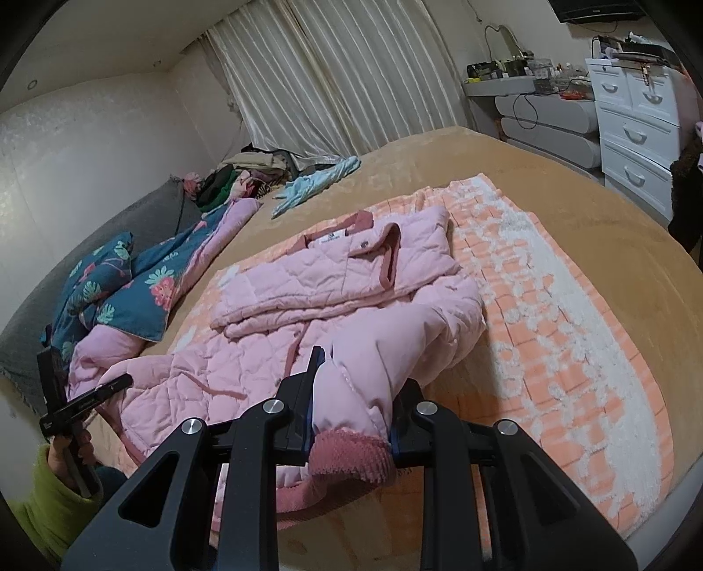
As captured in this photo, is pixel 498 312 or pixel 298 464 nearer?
pixel 298 464

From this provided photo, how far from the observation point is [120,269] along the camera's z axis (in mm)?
857

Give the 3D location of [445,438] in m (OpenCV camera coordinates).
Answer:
(0.027, 0.042, 0.063)

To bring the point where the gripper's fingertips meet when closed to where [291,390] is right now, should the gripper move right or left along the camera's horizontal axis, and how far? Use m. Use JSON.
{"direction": "left", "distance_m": 0.022}

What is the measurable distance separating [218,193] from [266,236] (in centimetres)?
140.3

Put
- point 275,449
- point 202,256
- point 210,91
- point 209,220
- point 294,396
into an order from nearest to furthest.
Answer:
1. point 275,449
2. point 294,396
3. point 202,256
4. point 209,220
5. point 210,91

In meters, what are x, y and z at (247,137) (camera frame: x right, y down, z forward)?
(-1.159, -1.714, 2.551)

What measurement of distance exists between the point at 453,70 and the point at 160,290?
10.039ft

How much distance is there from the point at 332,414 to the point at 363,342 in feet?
0.104

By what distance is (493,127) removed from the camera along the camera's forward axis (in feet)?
7.306

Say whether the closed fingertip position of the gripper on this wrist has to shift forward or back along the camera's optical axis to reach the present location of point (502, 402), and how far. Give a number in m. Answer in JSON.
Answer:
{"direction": "forward", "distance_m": 0.100}

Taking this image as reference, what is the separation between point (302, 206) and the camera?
1.180 m

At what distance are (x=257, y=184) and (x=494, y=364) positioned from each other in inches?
93.98

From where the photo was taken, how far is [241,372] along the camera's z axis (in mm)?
406

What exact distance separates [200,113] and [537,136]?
3.453 m

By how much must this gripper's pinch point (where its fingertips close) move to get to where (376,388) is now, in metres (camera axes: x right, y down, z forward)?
(0.008, -0.004, -0.045)

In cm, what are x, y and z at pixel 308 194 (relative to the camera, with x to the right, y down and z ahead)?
(-19.5, -45.1, 122.9)

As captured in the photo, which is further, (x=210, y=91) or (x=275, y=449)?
(x=210, y=91)

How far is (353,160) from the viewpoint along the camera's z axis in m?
1.393

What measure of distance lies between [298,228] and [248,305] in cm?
51.8

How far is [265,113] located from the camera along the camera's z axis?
2.338m

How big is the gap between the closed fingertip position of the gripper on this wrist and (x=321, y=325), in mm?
298

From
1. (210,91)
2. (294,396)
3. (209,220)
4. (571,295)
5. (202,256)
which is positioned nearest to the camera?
(294,396)

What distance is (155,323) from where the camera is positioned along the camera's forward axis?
2.621 ft

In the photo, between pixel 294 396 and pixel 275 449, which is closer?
pixel 275 449

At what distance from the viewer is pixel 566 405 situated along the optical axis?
7.22 inches

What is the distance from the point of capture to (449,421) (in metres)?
0.071
